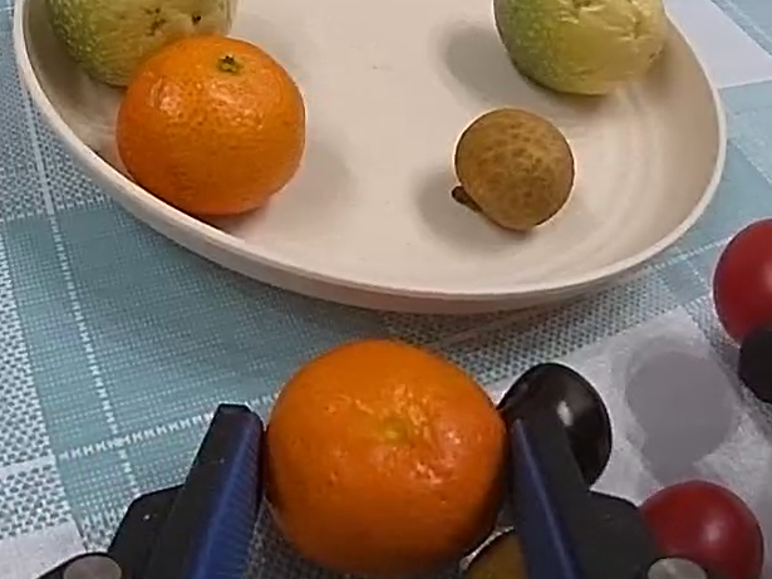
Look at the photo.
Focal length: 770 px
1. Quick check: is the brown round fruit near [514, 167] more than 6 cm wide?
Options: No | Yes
No
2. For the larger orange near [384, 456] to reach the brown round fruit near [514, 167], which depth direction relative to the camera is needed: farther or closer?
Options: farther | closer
farther
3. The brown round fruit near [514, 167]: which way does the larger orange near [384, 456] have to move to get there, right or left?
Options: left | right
right
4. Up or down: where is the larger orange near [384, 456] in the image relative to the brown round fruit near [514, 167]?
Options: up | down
down
